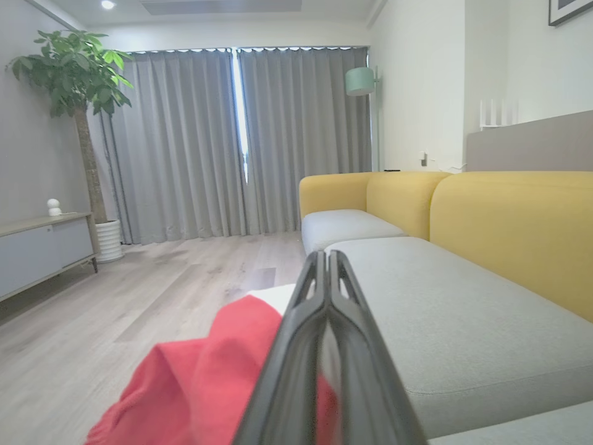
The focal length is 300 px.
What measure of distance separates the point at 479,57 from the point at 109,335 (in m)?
2.42

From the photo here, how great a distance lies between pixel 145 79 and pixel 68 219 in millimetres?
1830

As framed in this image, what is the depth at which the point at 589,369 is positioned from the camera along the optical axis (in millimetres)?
508

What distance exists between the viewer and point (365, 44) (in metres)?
3.29

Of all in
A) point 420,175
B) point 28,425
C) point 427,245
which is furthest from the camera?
point 420,175

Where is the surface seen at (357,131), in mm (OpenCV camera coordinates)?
(707, -1050, 3485)

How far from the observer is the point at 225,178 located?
11.475 feet

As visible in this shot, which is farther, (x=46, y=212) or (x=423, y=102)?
(x=46, y=212)

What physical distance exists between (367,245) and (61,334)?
1564 millimetres

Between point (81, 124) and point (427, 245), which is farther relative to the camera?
point (81, 124)

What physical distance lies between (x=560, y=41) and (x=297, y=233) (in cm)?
263.1

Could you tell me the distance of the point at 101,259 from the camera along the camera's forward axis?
2760 millimetres

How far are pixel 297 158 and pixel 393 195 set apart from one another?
5.643 ft

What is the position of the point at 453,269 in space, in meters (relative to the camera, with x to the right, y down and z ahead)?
(0.542, 0.161, 0.988)

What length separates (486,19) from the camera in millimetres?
1585

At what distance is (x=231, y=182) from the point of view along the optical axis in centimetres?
350.5

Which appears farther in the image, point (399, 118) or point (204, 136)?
point (204, 136)

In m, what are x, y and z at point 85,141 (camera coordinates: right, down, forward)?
(-1.773, -0.678, 2.700)

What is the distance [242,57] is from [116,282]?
252.9 centimetres

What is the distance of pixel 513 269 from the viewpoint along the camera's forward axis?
932 millimetres

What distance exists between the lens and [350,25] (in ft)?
10.67

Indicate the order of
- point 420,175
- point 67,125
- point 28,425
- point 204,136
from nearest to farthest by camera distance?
point 28,425, point 420,175, point 67,125, point 204,136

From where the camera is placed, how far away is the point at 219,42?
3224 mm
